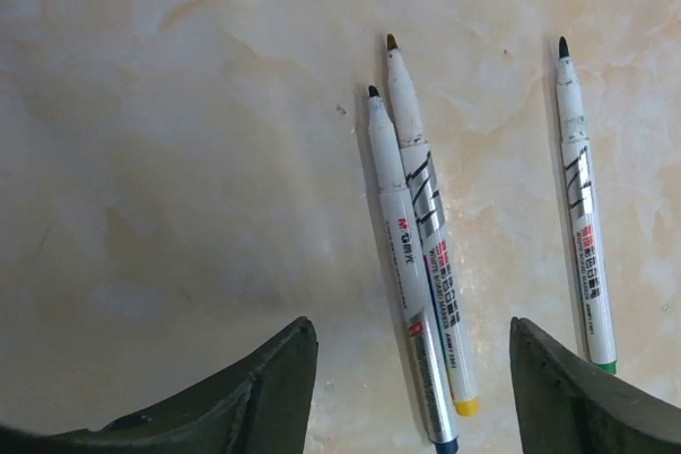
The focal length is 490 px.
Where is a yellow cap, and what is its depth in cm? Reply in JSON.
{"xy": [466, 408], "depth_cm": 17.9}
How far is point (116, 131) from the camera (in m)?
0.129
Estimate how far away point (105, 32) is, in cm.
12.4
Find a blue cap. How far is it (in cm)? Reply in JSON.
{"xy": [446, 448], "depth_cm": 18.2}
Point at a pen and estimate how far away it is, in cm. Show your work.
Position in the image: (413, 146)
Edges: (391, 35), (471, 415)
Size in the image = sqrt((471 - 391)^2 + (415 - 35)^2) = 388 px
Actual size: about 13.3 cm
Distance = focal length * actual size / size in the image = 490 * 13.3 / 388 = 16.8 cm
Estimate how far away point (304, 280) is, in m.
0.156
